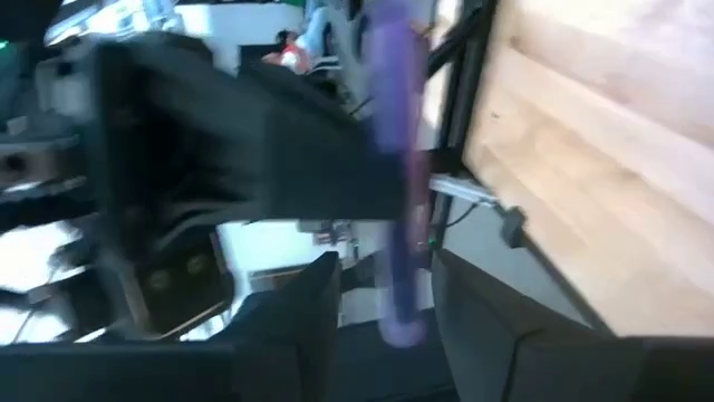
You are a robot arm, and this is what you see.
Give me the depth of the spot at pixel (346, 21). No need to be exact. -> It's roughly 97 centimeters from the lens.
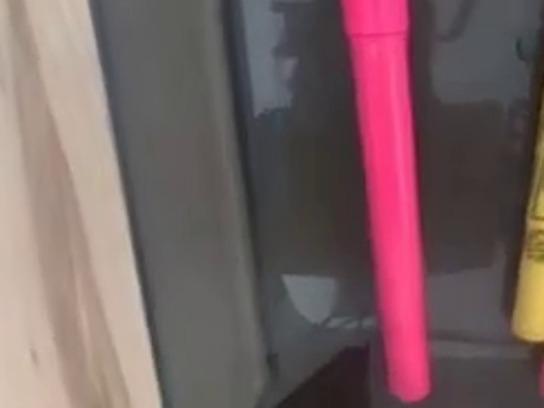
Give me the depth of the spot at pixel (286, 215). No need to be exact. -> It's roughly 15 centimeters from the lens.
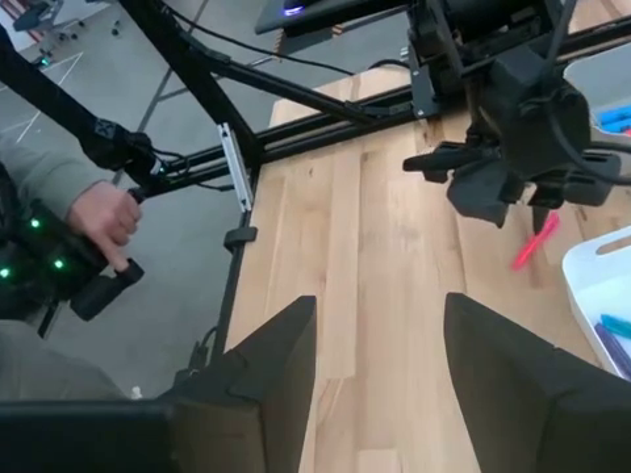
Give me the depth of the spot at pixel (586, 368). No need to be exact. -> It's roughly 6 centimeters from the lens.
